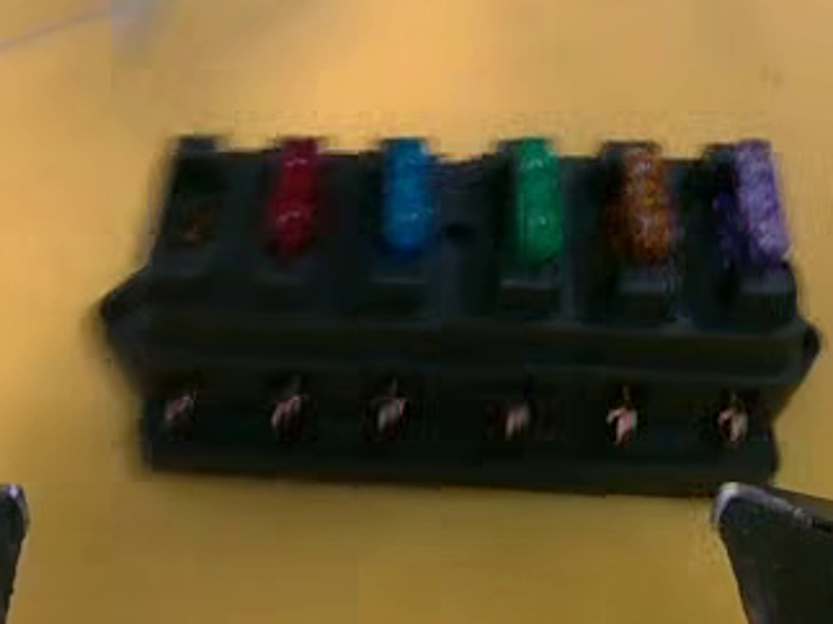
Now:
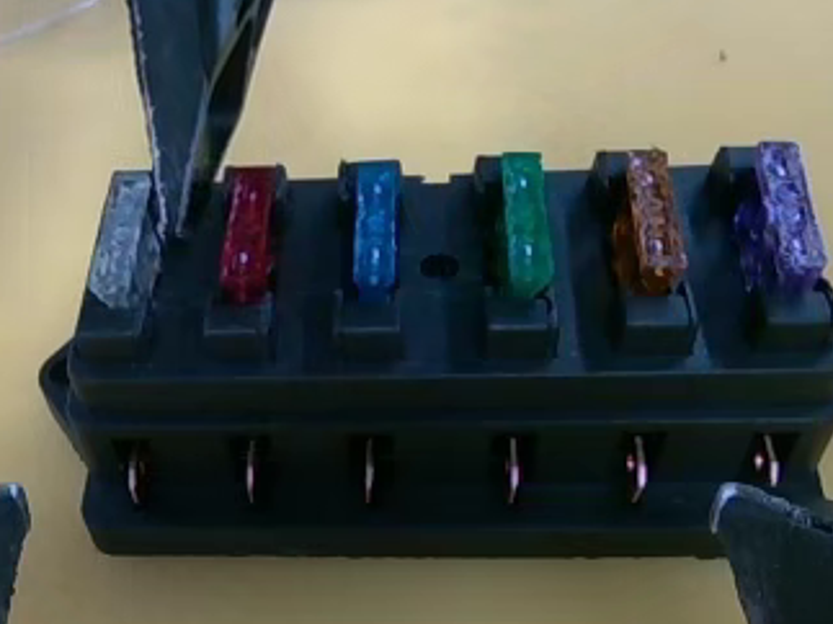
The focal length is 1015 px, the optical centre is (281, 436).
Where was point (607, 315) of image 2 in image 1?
[601, 280]
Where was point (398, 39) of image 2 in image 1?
[441, 29]
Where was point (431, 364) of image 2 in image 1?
[449, 315]
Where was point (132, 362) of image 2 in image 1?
[195, 299]
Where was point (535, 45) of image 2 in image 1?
[566, 40]
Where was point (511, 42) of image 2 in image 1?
[545, 37]
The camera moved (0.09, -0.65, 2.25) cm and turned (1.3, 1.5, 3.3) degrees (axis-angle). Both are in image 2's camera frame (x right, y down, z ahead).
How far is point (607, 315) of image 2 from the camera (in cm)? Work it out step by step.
Match in image 1: (601, 280)
Lens distortion: small
Without the rotation = (601, 280) rotated by (-1.3, -1.5, -3.3) degrees = (562, 287)
Shift in x = 562 - 607 = -45 px
Pixels from centre = 562 - 281 = 281 px
Depth = (focal length × move right - pixels from centre × move ahead) / shift = (1015 × 0.09 - 281 × 2.25) / (-45) = (91.35 - 632.25) / (-45) = -540.9 / (-45) = 12.0 cm
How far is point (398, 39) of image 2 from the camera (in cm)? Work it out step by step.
Match in image 1: (441, 29)
Lens distortion: small
Without the rotation = (441, 29) rotated by (-1.3, -1.5, -3.3) degrees = (390, 49)
Shift in y = 49 - 39 = 10 px
Pixels from centre = 49 - 436 = -387 px
Depth = (focal length × move down - pixels from centre × move ahead) / shift = (1015 × (-0.65) - (-387) × 2.25) / 10 = (-659.75 - (-870.75)) / 10 = 211 / 10 = 21.1 cm
